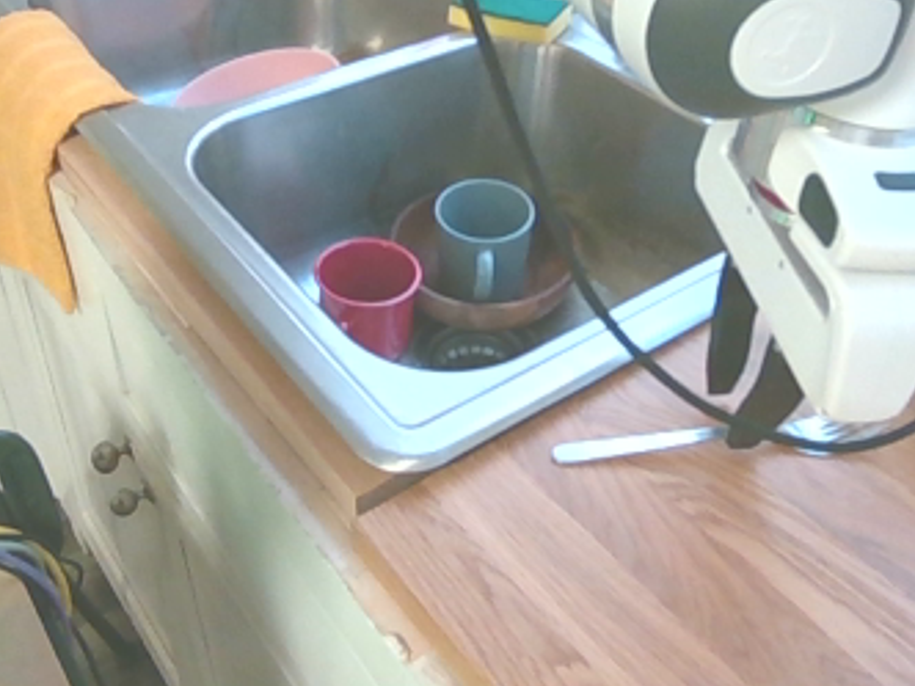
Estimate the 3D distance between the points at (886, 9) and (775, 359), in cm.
20.6
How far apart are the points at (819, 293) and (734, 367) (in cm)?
14.7
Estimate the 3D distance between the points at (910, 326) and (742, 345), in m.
0.17
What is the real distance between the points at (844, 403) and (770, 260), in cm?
8.8
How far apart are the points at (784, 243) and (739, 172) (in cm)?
6.2
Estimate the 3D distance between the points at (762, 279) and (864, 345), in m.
0.09
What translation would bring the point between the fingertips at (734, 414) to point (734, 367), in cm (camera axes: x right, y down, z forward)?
0.3, -2.5, 1.1
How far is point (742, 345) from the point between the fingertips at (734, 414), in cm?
3.9
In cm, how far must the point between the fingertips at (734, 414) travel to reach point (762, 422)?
4.7
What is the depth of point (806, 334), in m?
0.50
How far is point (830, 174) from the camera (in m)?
0.46
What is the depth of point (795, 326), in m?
0.51
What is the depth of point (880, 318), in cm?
45.1
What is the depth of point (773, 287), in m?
0.53
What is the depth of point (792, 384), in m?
0.55
